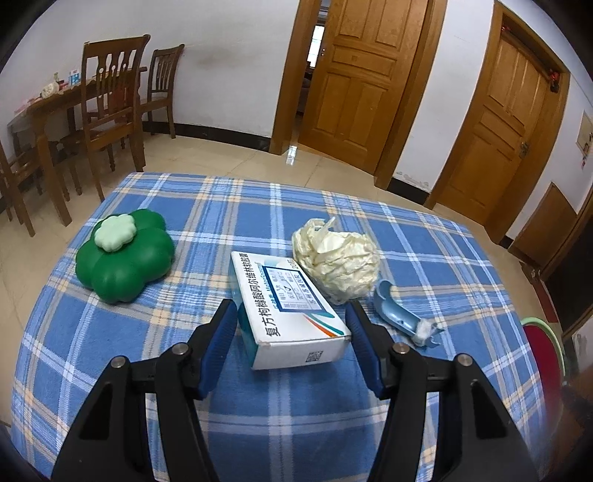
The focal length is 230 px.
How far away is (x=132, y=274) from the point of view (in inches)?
5.14

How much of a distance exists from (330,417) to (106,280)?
173 millimetres

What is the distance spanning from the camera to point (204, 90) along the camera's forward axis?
1.461 metres

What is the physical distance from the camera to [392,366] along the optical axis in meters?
0.068

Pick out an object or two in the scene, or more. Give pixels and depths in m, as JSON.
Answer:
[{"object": "crumpled pale bag", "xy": [335, 258], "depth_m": 0.138}, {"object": "green clover-shaped container", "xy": [124, 258], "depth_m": 0.132}, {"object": "white medicine box", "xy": [287, 310], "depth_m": 0.112}]

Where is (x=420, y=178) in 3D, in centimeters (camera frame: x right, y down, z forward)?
(96.3, -51.0, 149.7)

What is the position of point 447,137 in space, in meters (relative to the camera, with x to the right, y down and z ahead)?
(1.096, -0.768, 1.221)

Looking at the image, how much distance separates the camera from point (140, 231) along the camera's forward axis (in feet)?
0.498

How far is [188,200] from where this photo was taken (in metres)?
0.233

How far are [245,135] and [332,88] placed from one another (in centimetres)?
83.3

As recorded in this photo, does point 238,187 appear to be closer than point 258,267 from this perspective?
No

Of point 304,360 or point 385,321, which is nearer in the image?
point 304,360

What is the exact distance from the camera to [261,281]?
128 millimetres

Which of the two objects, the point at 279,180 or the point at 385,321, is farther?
the point at 279,180

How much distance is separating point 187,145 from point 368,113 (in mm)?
1507

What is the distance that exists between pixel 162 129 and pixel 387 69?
207.3 centimetres

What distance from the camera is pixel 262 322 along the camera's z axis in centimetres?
9.9

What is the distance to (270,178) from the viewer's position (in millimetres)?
1434
